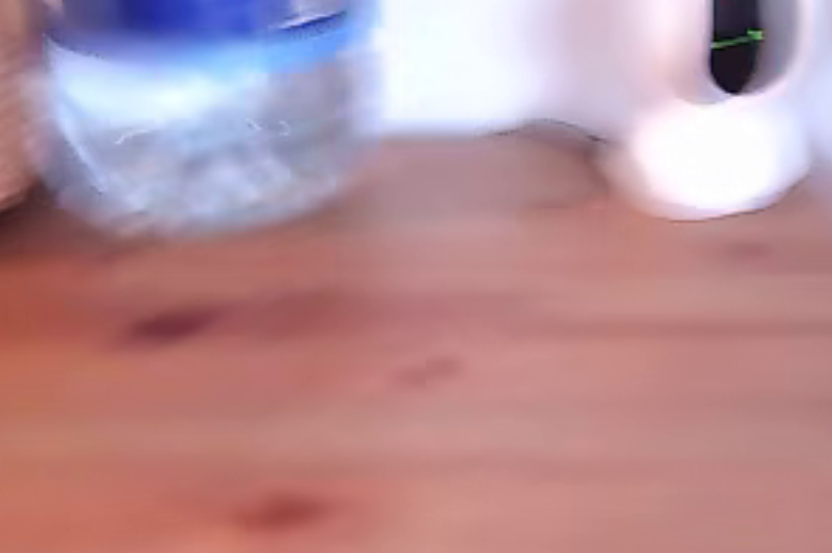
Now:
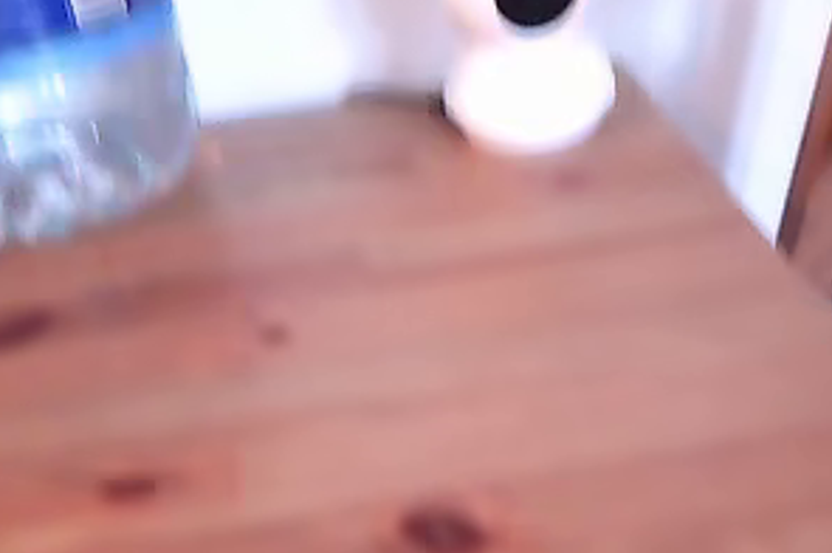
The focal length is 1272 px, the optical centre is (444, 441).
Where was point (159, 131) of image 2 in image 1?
[341, 137]
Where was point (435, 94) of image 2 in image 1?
[602, 138]
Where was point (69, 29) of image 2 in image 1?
[286, 24]
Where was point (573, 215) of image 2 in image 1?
[745, 290]
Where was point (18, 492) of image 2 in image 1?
[169, 491]
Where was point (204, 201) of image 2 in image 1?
[370, 217]
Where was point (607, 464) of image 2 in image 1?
out of view
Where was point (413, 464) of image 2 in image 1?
[564, 531]
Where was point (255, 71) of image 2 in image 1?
[437, 87]
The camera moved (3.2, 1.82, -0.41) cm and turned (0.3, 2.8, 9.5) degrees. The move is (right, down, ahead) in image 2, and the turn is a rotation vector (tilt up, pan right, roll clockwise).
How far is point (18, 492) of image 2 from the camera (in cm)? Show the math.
In image 1: (169, 491)
Lens distortion: small
Corrected for the turn = (169, 491) rotated by (-0.3, -2.8, -9.5) degrees = (116, 549)
Parallax in x = 116 - 18 = 98 px
Pixels from centre = 116 - 444 = -328 px
Depth = (focal length * move right - pixels from centre * move ahead) / parallax = (1272 * 3.2 - (-328) * (-0.41)) / 98 = (4070.4 - 134.48) / 98 = 3935.92 / 98 = 40.2 cm
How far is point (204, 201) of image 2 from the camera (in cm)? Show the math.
In image 1: (370, 217)
Lens distortion: small
Corrected for the turn = (370, 217) rotated by (-0.3, -2.8, -9.5) degrees = (272, 243)
Parallax in x = 272 - 204 = 68 px
Pixels from centre = 272 - 444 = -172 px
Depth = (focal length * move right - pixels from centre * move ahead) / parallax = (1272 * 3.2 - (-172) * (-0.41)) / 68 = (4070.4 - 70.52) / 68 = 3999.88 / 68 = 58.8 cm
